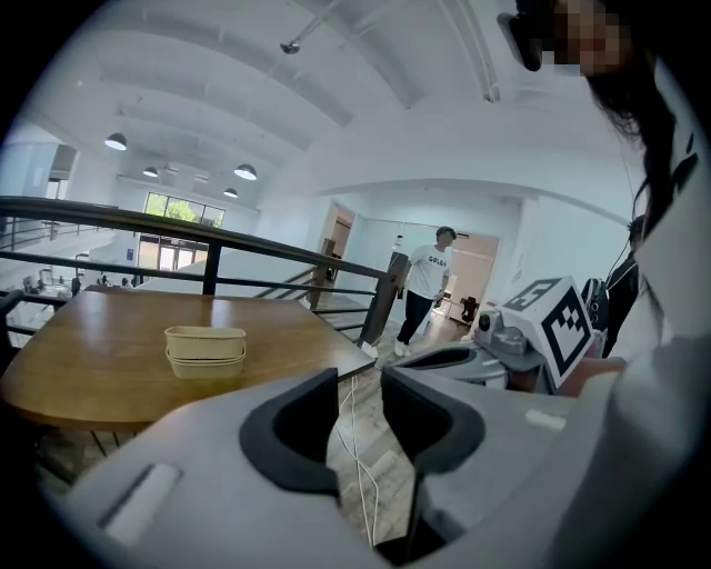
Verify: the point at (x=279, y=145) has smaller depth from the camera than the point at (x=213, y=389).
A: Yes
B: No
B: No

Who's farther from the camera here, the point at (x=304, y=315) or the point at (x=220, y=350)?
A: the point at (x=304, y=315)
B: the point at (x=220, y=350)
A: the point at (x=304, y=315)

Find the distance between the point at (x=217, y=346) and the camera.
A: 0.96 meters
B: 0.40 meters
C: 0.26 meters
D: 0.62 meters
C: 0.26 meters

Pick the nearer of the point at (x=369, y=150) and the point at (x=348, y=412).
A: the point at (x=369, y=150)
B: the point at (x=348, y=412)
B: the point at (x=348, y=412)

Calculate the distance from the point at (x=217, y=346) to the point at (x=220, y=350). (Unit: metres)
0.01 meters

